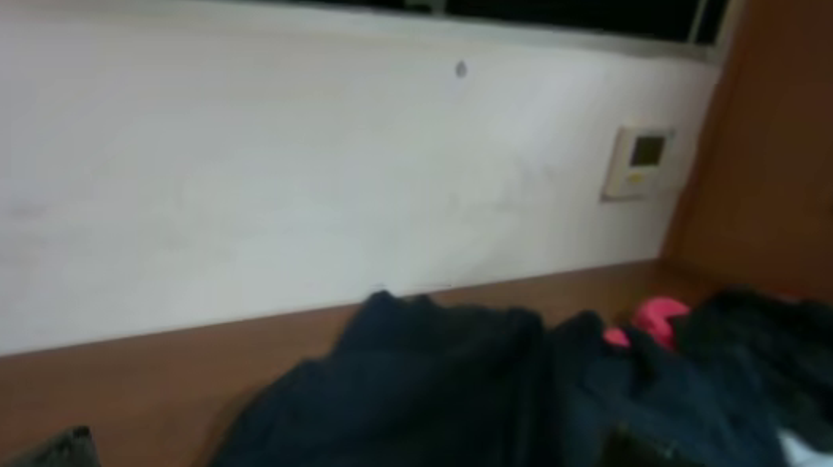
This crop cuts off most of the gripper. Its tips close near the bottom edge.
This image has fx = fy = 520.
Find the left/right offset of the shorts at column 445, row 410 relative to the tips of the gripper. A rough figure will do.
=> 4 inches right
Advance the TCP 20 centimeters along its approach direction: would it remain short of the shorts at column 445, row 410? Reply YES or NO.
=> YES
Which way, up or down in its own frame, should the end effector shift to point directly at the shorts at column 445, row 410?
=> down
